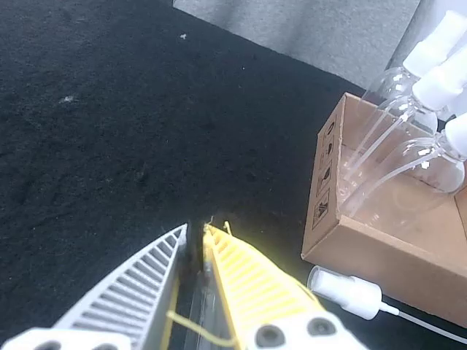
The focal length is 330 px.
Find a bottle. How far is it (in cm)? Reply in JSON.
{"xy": [424, 171], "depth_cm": 20.9}
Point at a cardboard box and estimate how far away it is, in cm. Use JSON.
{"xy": [419, 267], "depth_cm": 20.7}
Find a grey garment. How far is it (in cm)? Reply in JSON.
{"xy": [349, 38], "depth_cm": 54.4}
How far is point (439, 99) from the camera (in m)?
0.209
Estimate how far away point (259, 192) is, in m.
0.272
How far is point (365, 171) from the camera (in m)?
0.284
